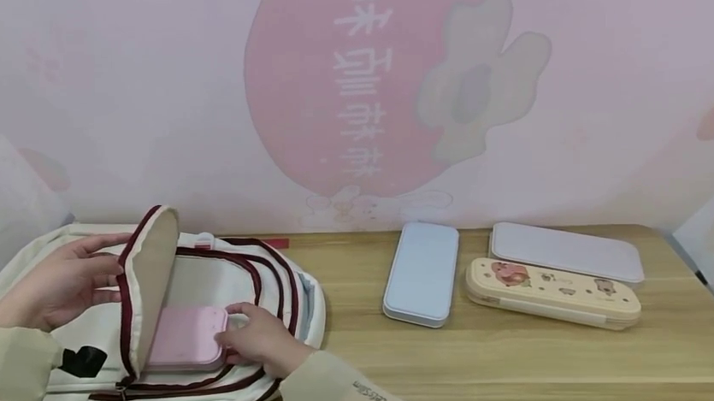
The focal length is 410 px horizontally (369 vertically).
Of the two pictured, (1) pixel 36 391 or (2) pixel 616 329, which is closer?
(1) pixel 36 391

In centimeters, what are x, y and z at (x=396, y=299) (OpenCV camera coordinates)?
(5.5, 15.6, 58.8)

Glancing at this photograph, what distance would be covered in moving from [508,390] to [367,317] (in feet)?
0.65

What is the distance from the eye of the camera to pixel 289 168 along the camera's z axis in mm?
593

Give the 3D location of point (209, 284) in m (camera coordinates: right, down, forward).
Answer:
(-0.218, 0.138, 0.585)

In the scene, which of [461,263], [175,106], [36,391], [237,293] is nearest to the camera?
[36,391]

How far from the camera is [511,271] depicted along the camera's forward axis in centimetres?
62.2

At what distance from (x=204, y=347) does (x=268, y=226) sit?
0.27m

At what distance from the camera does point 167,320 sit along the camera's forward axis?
513 millimetres

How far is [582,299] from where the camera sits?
1.917ft

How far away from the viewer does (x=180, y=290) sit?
0.58 metres

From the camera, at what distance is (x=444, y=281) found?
2.005ft

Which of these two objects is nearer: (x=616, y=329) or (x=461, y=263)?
(x=616, y=329)

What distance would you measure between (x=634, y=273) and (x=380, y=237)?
371 millimetres

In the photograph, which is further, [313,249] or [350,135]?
[313,249]

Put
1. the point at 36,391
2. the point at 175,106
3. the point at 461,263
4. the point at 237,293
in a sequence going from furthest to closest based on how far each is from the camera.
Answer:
the point at 461,263 → the point at 237,293 → the point at 175,106 → the point at 36,391

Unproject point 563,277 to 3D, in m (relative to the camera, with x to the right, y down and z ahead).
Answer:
(0.288, 0.122, 0.619)

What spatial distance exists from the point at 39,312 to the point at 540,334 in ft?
1.92

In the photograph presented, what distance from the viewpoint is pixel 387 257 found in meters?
0.70

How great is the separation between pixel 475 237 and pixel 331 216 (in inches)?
9.77

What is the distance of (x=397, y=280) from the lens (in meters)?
0.61

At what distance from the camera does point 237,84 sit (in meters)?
0.48

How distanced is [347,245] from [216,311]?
268 mm
